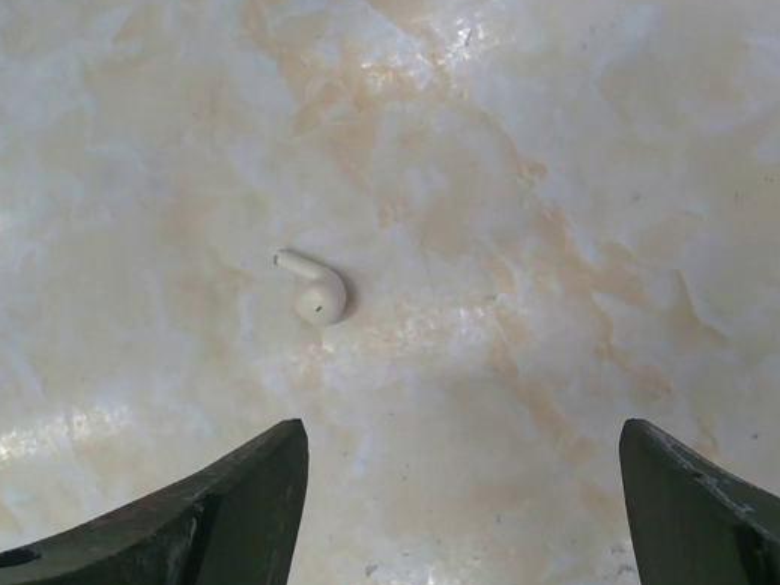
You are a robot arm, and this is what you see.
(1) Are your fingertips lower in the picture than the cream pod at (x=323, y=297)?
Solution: yes
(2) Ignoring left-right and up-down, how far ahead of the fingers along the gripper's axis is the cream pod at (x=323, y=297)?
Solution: 7.6 centimetres
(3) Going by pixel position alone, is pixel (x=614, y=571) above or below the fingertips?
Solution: below
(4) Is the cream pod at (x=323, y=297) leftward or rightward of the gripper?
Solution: left
